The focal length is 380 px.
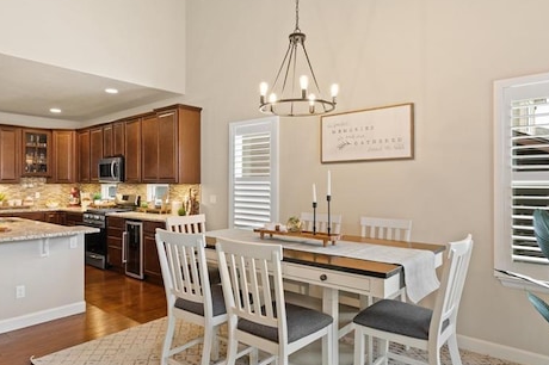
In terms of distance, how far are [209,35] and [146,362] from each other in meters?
4.16

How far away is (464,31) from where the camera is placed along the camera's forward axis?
3.21 meters

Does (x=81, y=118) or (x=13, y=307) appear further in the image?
(x=81, y=118)

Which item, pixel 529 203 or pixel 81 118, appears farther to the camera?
pixel 81 118

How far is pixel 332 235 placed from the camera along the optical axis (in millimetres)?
2987

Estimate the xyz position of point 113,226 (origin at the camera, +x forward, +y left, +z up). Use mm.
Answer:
(5877, 2537, -684)

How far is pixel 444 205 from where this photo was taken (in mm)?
3337

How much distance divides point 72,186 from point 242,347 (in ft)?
21.2

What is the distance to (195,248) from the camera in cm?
237

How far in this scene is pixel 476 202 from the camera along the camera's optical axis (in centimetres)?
318

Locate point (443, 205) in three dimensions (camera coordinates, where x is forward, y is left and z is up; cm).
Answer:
(334, -146, -20)

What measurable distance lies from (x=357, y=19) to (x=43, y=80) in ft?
13.0

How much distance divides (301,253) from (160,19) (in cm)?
423

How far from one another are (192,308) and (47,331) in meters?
2.00

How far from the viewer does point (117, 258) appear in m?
5.80

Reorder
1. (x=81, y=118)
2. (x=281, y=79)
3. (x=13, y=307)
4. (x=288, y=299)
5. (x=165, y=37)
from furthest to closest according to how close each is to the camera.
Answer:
1. (x=81, y=118)
2. (x=165, y=37)
3. (x=281, y=79)
4. (x=13, y=307)
5. (x=288, y=299)

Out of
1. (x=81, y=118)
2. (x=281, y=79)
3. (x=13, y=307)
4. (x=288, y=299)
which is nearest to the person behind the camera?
(x=288, y=299)

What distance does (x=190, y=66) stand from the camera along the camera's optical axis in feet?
18.1

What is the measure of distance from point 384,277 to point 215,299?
1.13 m

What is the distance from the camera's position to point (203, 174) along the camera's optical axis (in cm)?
547

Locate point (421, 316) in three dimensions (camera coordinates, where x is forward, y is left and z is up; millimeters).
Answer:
(2353, -897, -820)

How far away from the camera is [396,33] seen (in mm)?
3547

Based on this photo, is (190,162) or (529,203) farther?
(190,162)
